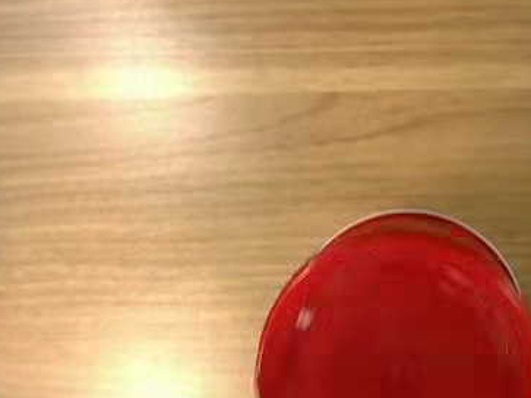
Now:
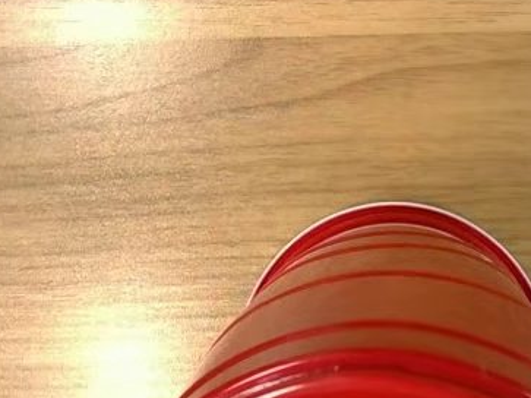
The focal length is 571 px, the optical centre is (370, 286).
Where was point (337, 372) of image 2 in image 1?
[407, 239]
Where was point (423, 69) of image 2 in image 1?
[449, 115]
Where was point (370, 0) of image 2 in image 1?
[413, 69]
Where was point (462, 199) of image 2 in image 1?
[477, 205]
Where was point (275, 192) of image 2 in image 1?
[343, 199]
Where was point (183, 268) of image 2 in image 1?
[274, 252]
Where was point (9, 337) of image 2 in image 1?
[145, 301]
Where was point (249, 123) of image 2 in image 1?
[326, 151]
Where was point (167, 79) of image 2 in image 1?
[270, 120]
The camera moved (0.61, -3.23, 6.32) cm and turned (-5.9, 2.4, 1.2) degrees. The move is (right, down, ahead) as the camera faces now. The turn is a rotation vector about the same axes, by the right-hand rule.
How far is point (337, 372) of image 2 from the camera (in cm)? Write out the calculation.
Same point in image 1: (407, 239)
Lens distortion: small
Corrected for the turn = (407, 239) rotated by (5.9, -2.4, -1.2) degrees = (382, 179)
Shift in y = 179 - 372 = -193 px
Pixels from centre = 179 - 286 = -107 px
Depth = (focal length * move down - pixels from centre * move ahead) / shift = (571 * (-3.23) - (-107) * 6.32) / (-193) = (-1844.33 - (-676.24)) / (-193) = -1168.09 / (-193) = 6.1 cm
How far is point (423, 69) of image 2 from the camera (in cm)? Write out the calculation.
Same point in image 1: (449, 115)
Lens distortion: small
Corrected for the turn = (449, 115) rotated by (5.9, -2.4, -1.2) degrees = (423, 48)
Shift in y = 48 - 69 = -21 px
Pixels from centre = 48 - 286 = -238 px
Depth = (focal length * move down - pixels from centre * move ahead) / shift = (571 * (-3.23) - (-238) * 6.32) / (-21) = (-1844.33 - (-1504.16)) / (-21) = -340.17 / (-21) = 16.2 cm
